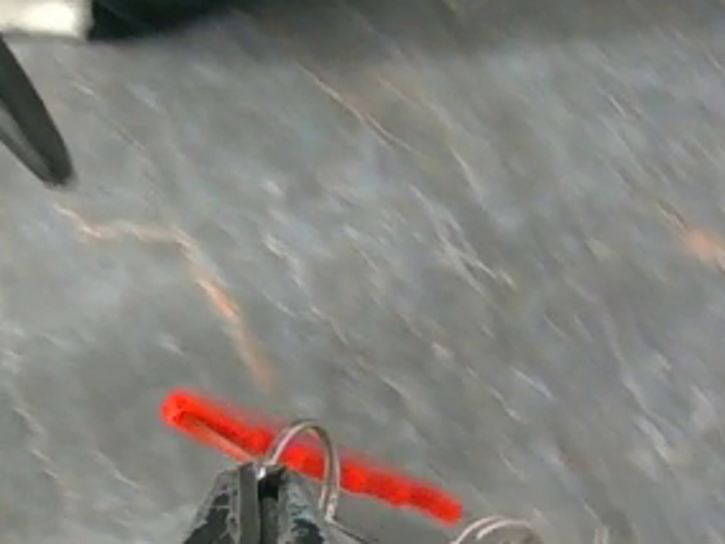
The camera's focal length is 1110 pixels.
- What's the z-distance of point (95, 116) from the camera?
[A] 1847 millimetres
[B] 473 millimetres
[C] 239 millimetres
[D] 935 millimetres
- [B]
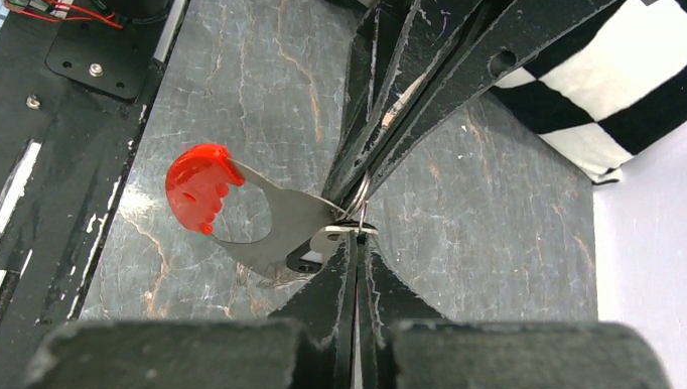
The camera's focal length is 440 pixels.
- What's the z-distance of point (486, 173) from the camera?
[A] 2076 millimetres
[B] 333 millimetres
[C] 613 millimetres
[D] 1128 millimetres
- [C]
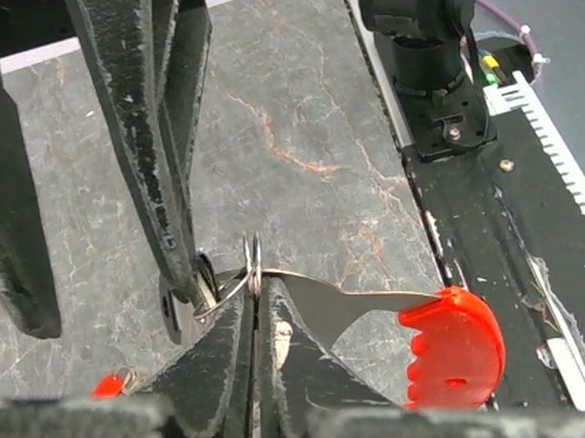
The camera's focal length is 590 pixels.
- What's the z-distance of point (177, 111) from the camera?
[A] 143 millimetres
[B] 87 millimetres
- [A]
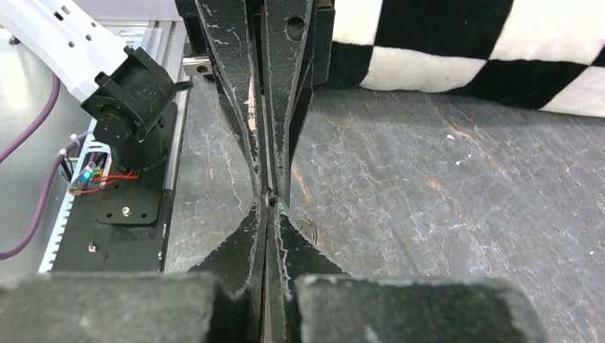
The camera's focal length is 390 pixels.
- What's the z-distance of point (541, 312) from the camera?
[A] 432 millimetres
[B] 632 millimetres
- [A]
